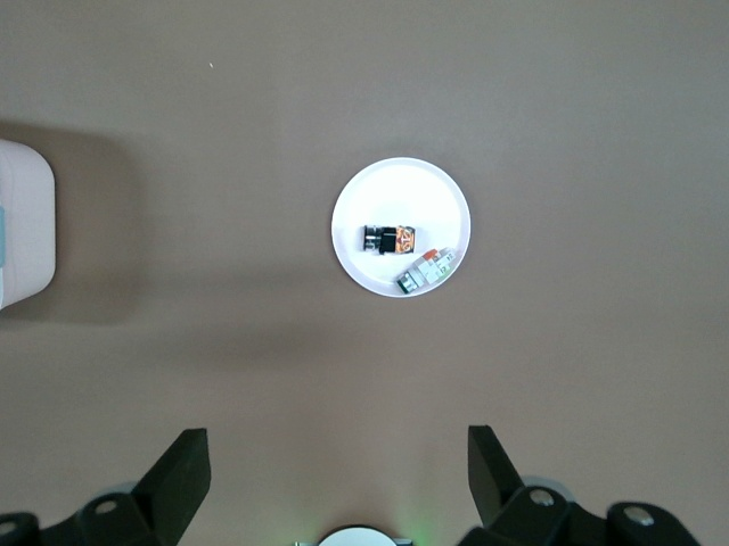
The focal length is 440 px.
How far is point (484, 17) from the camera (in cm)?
55.5
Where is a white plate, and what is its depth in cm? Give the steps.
Pixel: (399, 190)
Opposite edges: (400, 157), (400, 296)
Apparent size = 296 − 157 = 139 px
Physical size ≈ 18.4 cm
Depth = focal length × physical size ÷ apparent size = 440 × 18.4 ÷ 139 = 58.2 cm
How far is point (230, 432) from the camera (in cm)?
64.1
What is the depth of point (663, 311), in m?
0.63
